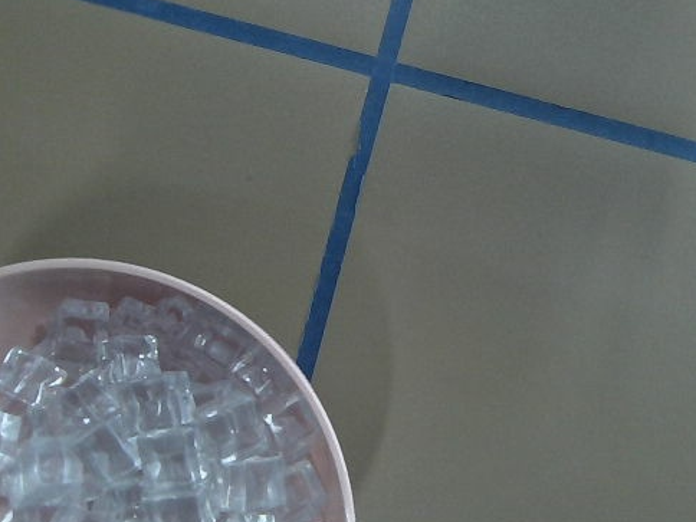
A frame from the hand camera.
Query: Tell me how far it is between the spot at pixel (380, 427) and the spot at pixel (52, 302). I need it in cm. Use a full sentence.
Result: Between the spot at pixel (380, 427) and the spot at pixel (52, 302), the distance is 16.1 cm.
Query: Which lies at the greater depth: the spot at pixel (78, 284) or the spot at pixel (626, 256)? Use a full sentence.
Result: Between the spot at pixel (78, 284) and the spot at pixel (626, 256), the object deeper in the scene is the spot at pixel (626, 256).
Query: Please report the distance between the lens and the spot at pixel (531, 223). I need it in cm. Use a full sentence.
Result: The depth of the spot at pixel (531, 223) is 32.7 cm.
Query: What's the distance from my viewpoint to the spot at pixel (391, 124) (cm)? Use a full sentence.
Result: The spot at pixel (391, 124) sits 33.1 cm from the camera.
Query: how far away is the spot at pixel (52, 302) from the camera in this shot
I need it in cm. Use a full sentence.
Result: The z-distance from the camera to the spot at pixel (52, 302) is 28.9 cm.
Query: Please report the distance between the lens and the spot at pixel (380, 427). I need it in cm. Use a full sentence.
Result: The distance from the camera to the spot at pixel (380, 427) is 33.2 cm.
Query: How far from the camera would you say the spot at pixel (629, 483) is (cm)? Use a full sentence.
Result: From where the picture was taken, the spot at pixel (629, 483) is about 32.4 cm away.
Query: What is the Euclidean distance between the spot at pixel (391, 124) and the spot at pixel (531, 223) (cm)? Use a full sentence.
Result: The real-world distance between the spot at pixel (391, 124) and the spot at pixel (531, 223) is approximately 8.5 cm.
